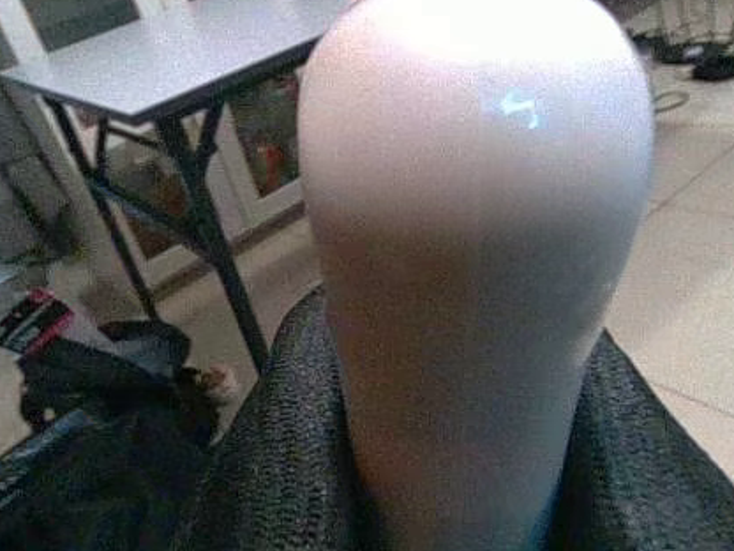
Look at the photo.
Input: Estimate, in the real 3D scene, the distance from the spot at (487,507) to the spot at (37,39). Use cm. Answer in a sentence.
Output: A string stretched from the spot at (487,507) to the spot at (37,39) would measure 158.7 centimetres.
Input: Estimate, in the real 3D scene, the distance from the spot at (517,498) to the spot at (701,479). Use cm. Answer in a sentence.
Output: A string stretched from the spot at (517,498) to the spot at (701,479) would measure 1.6 centimetres.
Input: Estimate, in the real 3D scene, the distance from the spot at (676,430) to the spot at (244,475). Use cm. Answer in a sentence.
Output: A string stretched from the spot at (676,430) to the spot at (244,475) would measure 4.0 centimetres.
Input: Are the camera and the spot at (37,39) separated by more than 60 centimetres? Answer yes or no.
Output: yes
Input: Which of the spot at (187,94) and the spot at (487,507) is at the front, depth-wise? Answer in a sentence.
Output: Of the spot at (187,94) and the spot at (487,507), the one in front from the camera's view is the spot at (487,507).
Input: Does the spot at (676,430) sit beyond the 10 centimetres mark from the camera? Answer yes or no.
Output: no
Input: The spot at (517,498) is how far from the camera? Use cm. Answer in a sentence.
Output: The camera sees the spot at (517,498) at a depth of 6.0 centimetres.
